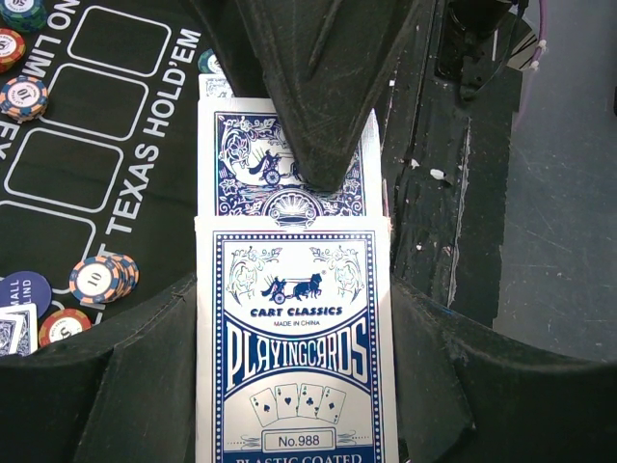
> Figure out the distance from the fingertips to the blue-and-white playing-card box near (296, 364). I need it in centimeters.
Something like 3.9 centimeters.
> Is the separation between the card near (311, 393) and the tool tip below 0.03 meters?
no
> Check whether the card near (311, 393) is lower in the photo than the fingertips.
Yes.
